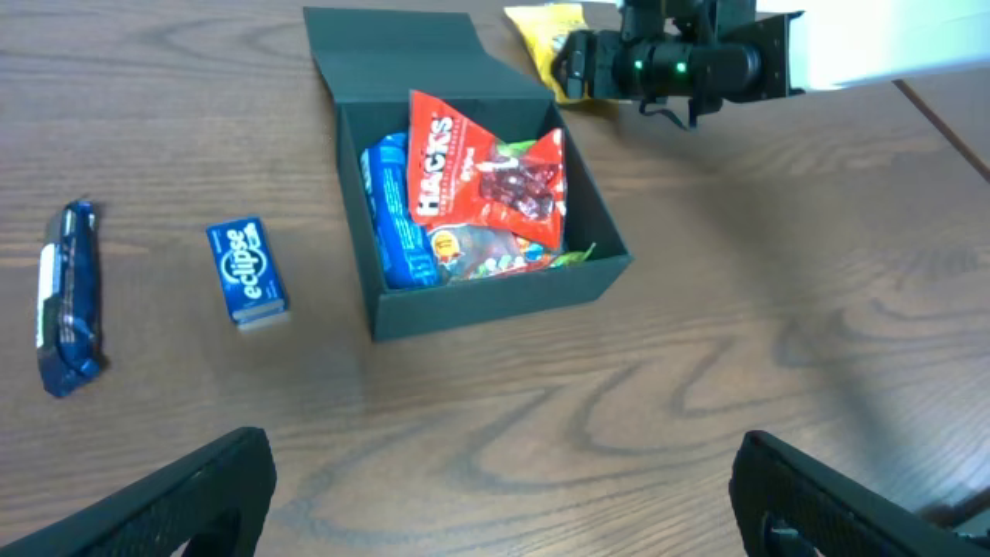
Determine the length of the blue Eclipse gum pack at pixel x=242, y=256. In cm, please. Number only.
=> 8.0
